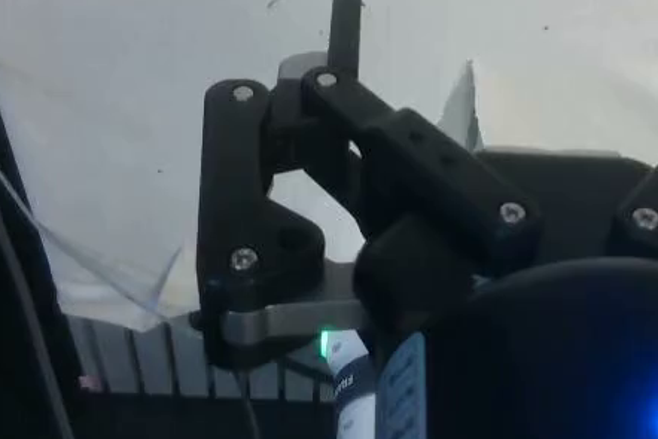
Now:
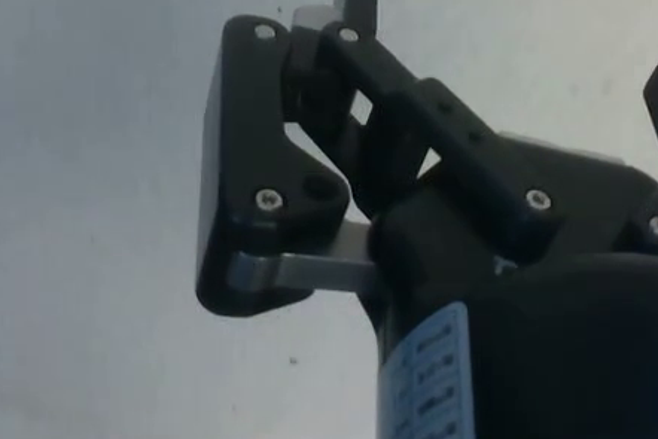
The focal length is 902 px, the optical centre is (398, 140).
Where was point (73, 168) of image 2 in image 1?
out of view
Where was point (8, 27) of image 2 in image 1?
out of view
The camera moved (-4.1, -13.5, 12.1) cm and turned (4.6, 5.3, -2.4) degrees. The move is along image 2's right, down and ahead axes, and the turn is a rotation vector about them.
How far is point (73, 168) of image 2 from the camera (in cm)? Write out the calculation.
Match in image 1: out of view, so can't triangulate
Estimated depth ≈ 46.3 cm
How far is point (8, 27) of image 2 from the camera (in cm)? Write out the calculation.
Match in image 1: out of view, so can't triangulate
Estimated depth ≈ 40.5 cm
